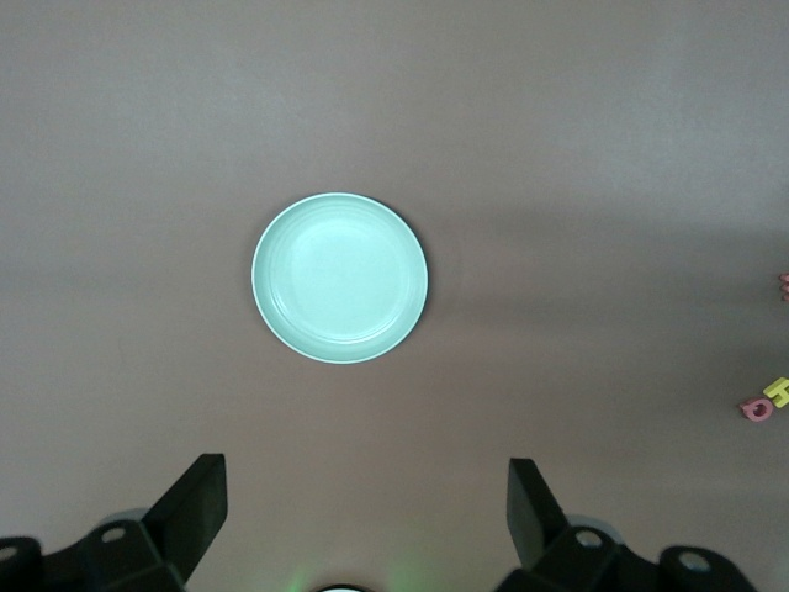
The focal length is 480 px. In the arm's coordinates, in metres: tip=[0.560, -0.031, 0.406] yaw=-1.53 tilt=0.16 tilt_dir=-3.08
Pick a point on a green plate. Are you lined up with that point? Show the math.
Green plate: pixel (339, 278)
Spot straight below the gripper: (387, 269)
Offset right in the picture ≈ -0.056 m
Offset up in the picture ≈ -0.010 m
Picture right, in the arm's axes = (cos(yaw), sin(yaw)) = (cos(-1.53), sin(-1.53)) = (0.041, -0.999)
Picture up, in the arm's axes = (-sin(yaw), cos(yaw)) = (0.999, 0.041)
Move = offset right × picture right + offset up × picture up = -0.056 × (0.041, -0.999) + (-0.010) × (0.999, 0.041) = (-0.012, 0.056) m
New position = tip + move = (0.560, -0.031) + (-0.012, 0.056) = (0.548, 0.025) m
Length of the move = √((-0.012)² + 0.056²) = 0.057 m
Lined up (within 0.02 m)? 0.057 ≥ 0.02, so no
